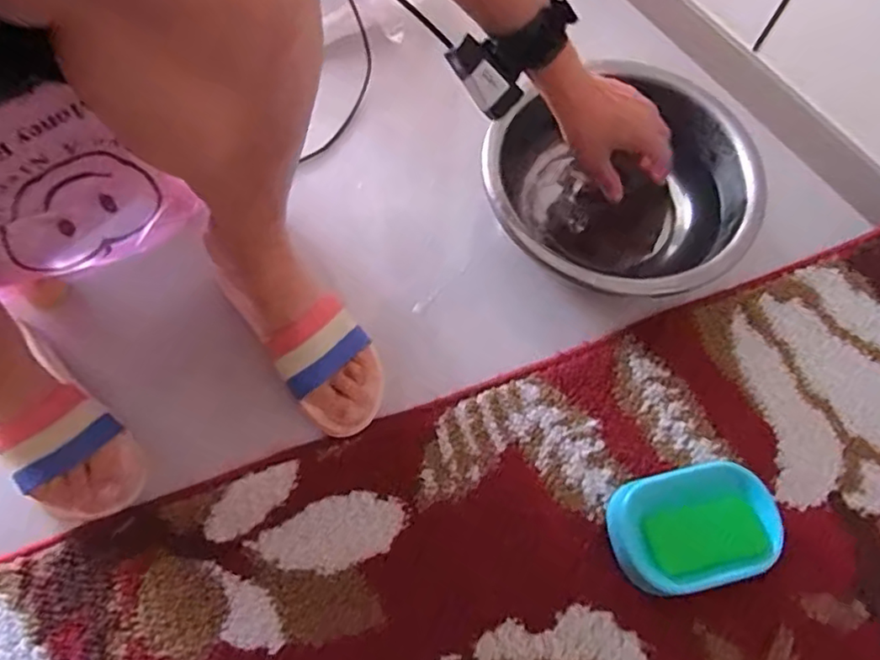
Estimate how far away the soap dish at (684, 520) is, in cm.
53.3
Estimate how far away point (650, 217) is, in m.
0.595
